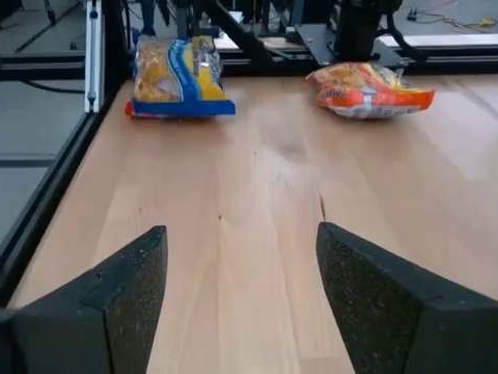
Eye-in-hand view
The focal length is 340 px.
how far is the packet at (362, 91) off the gripper centerline, left or right? -> Right: 16.2cm.
image from the wrist: is it up or down to get on the packet at (362, 91) -> Up.
